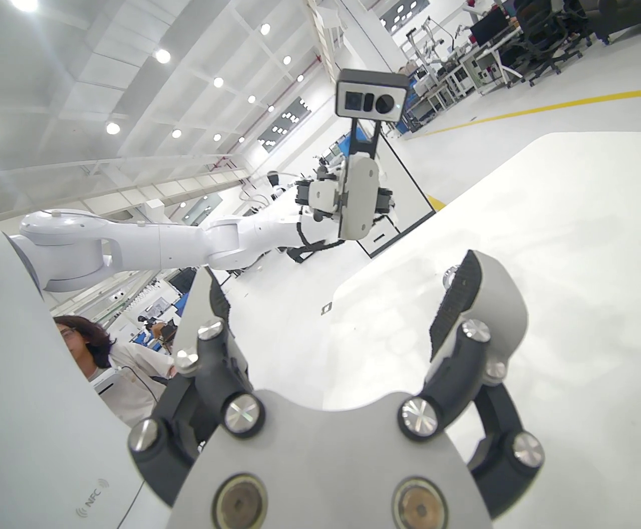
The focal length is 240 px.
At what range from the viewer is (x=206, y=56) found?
391.6cm

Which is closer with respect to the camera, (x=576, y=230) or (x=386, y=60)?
(x=576, y=230)

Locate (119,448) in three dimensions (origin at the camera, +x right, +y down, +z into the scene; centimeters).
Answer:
(-25.7, 24.2, 26.2)

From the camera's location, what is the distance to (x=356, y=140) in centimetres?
27.1

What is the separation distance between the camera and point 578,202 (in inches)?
11.75

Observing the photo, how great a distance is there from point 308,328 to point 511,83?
5.466 m

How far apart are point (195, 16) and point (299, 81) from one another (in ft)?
10.567

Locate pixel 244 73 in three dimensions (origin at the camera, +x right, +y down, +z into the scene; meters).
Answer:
(-1.764, -3.898, 4.952)

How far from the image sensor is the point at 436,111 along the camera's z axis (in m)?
6.018

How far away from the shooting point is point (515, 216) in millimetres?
371

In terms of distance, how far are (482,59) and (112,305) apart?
29.136ft

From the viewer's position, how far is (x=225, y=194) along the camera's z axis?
242.73 inches

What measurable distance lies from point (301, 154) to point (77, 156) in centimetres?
434.8

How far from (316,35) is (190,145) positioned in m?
3.966

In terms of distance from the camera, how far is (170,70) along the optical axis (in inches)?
143.72

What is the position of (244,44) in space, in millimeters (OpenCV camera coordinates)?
(-1544, -3949, 4252)

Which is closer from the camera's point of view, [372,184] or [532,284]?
[372,184]

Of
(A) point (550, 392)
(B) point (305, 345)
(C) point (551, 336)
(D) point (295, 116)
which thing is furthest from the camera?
(D) point (295, 116)

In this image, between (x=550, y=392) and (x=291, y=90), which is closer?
(x=550, y=392)

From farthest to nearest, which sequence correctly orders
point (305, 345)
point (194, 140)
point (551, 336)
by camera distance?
point (194, 140) > point (305, 345) > point (551, 336)

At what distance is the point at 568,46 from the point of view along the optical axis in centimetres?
304.7

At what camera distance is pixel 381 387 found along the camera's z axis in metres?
0.308

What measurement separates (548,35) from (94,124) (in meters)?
7.018
